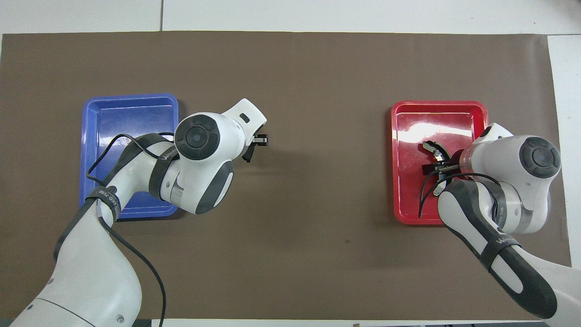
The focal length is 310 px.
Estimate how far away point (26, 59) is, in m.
0.909
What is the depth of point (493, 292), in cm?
81.6
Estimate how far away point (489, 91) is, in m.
0.881
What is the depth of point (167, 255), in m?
0.832
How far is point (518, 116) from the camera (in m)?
0.877
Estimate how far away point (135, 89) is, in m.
0.882
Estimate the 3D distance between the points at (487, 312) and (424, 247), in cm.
22.6
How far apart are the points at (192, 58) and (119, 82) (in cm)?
21.8
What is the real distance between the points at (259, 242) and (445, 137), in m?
0.589
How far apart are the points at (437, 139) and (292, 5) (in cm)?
56.9
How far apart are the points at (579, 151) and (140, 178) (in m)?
1.103
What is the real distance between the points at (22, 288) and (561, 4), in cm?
170.5
